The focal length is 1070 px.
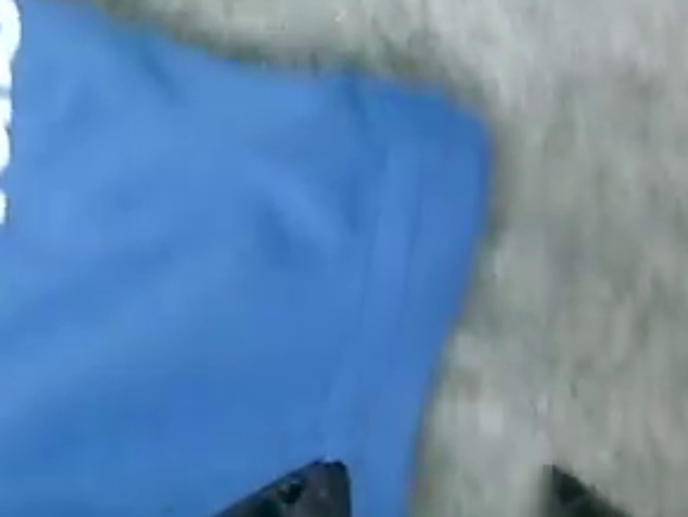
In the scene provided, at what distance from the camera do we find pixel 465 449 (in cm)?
19.1

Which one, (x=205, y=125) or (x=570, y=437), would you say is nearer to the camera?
(x=205, y=125)

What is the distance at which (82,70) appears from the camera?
0.160 meters

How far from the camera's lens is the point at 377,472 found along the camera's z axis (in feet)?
0.609

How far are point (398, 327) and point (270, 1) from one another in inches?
2.21

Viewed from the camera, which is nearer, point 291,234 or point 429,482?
point 291,234

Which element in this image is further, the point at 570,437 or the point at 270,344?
the point at 570,437

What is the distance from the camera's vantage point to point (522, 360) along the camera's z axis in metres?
0.189

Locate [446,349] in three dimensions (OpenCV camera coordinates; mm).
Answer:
(18, 16, 187)

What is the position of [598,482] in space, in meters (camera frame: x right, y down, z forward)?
(0.047, 0.041, 0.194)

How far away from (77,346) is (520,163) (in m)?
0.078

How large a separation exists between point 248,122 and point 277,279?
24mm

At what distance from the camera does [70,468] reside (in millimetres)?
169

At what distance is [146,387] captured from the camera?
16.8 centimetres

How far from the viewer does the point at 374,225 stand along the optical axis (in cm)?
16.8

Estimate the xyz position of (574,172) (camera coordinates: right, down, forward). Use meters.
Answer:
(0.040, -0.015, 0.184)

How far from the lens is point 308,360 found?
17.1 centimetres

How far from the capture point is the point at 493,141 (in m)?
0.182

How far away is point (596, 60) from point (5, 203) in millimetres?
97

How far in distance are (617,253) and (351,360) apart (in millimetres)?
53

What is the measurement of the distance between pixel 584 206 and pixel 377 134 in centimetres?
4.2
